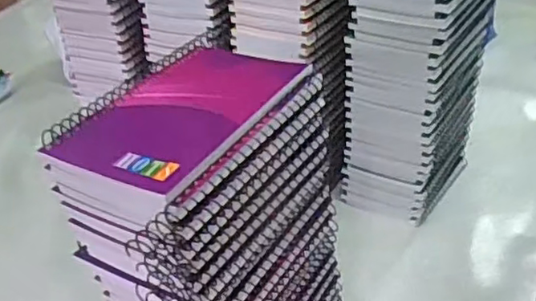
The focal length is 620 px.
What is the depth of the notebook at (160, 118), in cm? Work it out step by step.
Endpoints: (40, 152), (312, 69)
Actual size ≈ 14.9 cm
Size in pixels = √((312 − 40)² + (152 − 69)²) = 284 px
Depth = focal length × actual size ÷ size in pixels = 620 × 14.9 ÷ 284 = 32.5 cm
